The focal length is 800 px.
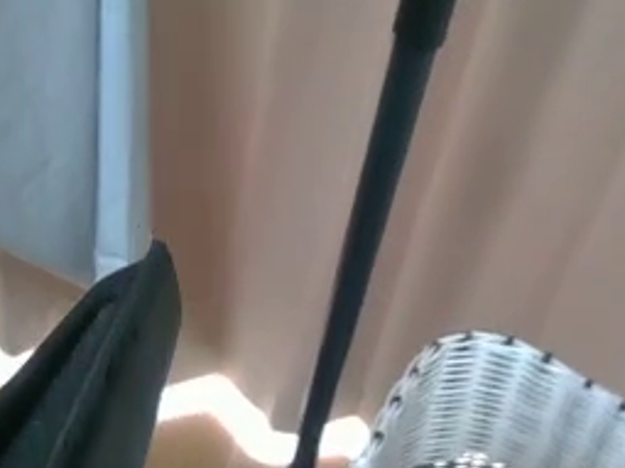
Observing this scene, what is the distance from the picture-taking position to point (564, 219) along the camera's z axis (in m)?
0.76

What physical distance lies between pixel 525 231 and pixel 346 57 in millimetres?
243

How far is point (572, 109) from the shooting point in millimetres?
685

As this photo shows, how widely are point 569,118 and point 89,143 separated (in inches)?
15.62

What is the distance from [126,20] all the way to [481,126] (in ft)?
1.06

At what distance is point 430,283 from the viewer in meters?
0.84

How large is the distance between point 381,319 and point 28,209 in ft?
1.37

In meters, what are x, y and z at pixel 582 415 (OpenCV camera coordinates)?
(0.224, 0.149, 0.621)

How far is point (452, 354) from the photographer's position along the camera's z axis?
0.63m

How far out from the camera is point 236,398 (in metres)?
1.02

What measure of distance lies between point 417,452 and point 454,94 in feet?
1.03

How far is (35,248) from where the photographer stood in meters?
0.62

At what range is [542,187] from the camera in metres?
0.74

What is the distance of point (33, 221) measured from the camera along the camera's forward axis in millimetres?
611

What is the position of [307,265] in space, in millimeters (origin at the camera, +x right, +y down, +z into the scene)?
(0, 36, 865)

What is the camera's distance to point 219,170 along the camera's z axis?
0.82 meters

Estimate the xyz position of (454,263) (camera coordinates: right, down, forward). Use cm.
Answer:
(15.2, 3.1, 81.8)
